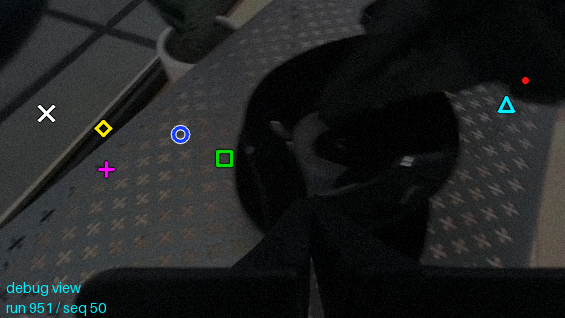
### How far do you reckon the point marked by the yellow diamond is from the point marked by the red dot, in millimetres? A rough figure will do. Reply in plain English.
roughly 362 mm

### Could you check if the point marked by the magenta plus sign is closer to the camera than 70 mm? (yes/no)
No

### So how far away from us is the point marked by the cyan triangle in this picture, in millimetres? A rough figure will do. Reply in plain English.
Looks like 179 mm.

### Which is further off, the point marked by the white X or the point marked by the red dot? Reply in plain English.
That's the point marked by the white X.

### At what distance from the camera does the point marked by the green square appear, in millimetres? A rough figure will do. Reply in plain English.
Around 158 mm.

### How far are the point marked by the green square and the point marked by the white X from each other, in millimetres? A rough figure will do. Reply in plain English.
Estimated: 1652 mm.

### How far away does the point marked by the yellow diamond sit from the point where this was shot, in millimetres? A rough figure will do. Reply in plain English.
Around 319 mm.

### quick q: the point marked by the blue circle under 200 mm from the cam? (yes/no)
Yes

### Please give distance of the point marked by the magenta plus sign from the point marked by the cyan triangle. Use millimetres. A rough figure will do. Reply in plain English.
approx 241 mm

